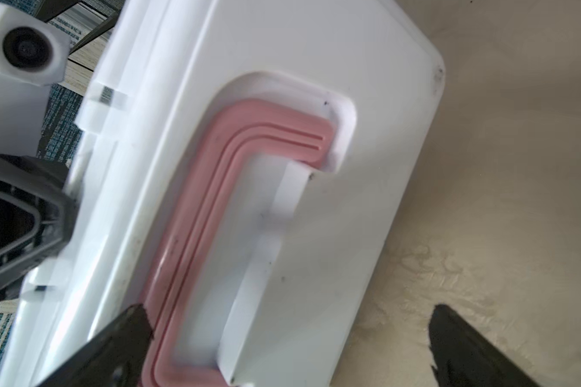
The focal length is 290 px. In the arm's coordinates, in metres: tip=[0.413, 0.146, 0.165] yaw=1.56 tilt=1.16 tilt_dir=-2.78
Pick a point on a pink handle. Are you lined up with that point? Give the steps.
Pink handle: at (193, 240)
Going straight down, the gripper lands at: (429, 338)
Gap right in the image ≈ -0.023 m
Gap up in the image ≈ 0.026 m
Image right, in the arm's axes = (cos(yaw), sin(yaw)) = (cos(1.56), sin(1.56)) = (0.011, 1.000)
Image up, in the arm's axes = (-sin(yaw), cos(yaw)) = (-1.000, 0.011)
Move = gap right × image right + gap up × image up = -0.023 × (0.011, 1.000) + 0.026 × (-1.000, 0.011) = (-0.026, -0.023) m
Goal = tip + move = (0.413, 0.146) + (-0.026, -0.023) = (0.387, 0.123) m
Distance to move = √((-0.026)² + (-0.023)²) = 0.035 m
Lined up (within 0.02 m)? 0.035 ≥ 0.02, so no
